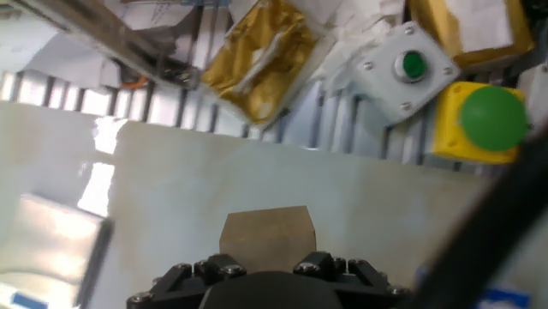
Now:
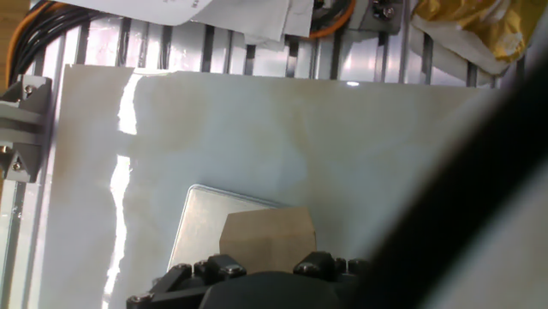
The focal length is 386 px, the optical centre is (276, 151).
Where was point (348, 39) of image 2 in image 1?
[157, 91]
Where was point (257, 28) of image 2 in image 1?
[80, 78]
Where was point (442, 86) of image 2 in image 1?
[221, 135]
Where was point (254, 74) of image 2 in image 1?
[83, 110]
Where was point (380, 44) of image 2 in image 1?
[183, 97]
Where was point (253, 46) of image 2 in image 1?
[85, 90]
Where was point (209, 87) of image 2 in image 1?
[46, 118]
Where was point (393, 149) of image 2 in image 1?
[180, 180]
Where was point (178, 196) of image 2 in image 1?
[13, 201]
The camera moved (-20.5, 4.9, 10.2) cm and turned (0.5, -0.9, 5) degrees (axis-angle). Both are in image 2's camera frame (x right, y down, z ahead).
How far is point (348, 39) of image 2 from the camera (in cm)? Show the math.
In image 1: (157, 91)
Lens distortion: small
With the camera's turn undone = (157, 91) rotated by (-0.5, 0.9, -5) degrees = (159, 105)
Disparity in x = 159 - 348 = -189 px
Pixels from centre = 159 - 276 = -117 px
Depth = (focal length × move right - pixels from centre × move ahead) / disparity = (386 × (-20.5) - (-117) × 10.2) / (-189) = (-7913 - (-1193.4)) / (-189) = -6719.6 / (-189) = 35.6 cm
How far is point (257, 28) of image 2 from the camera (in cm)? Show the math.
In image 1: (80, 78)
Lens distortion: small
With the camera's turn undone = (80, 78) rotated by (-0.5, 0.9, -5) degrees = (82, 99)
Disparity in x = 82 - 257 = -175 px
Pixels from centre = 82 - 276 = -194 px
Depth = (focal length × move right - pixels from centre × move ahead) / disparity = (386 × (-20.5) - (-194) × 10.2) / (-175) = (-7913 - (-1978.8)) / (-175) = -5934.2 / (-175) = 33.9 cm
